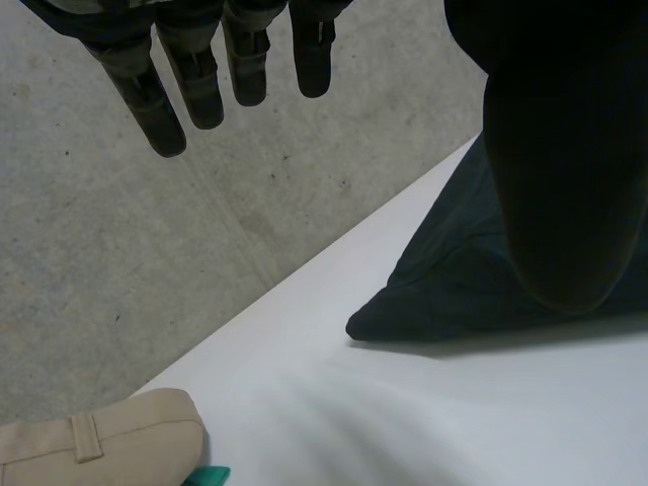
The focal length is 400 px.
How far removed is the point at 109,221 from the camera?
54.0 centimetres

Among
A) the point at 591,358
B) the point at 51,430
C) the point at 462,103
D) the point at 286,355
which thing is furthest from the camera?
the point at 462,103

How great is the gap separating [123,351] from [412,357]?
1.417ft

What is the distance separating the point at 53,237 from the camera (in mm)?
510

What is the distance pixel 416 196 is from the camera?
26.91 inches

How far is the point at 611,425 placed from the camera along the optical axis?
0.18 meters

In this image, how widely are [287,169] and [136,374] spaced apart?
1.264ft

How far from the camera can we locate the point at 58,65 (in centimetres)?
51.1

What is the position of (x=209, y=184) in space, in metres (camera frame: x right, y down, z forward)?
(-0.176, -0.094, 0.604)

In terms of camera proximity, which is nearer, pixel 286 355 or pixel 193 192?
pixel 286 355

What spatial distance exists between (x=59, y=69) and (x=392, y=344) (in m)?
0.54

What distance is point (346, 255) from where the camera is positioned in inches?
23.63

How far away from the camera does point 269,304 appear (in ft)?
1.93

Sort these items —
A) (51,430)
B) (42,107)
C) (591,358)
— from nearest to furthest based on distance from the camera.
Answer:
(591,358)
(51,430)
(42,107)

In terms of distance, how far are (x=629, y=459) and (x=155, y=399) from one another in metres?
0.30

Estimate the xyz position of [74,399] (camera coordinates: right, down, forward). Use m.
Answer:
(-0.332, 0.203, 0.522)

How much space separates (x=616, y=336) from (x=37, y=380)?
613mm

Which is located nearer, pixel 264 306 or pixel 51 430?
pixel 51 430

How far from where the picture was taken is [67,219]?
51.7 cm

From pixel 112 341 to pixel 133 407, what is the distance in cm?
29.1

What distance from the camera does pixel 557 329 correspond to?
250 mm

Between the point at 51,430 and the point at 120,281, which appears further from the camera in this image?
the point at 120,281

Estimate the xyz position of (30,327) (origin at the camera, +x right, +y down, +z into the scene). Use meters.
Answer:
(-0.373, 0.103, 0.499)
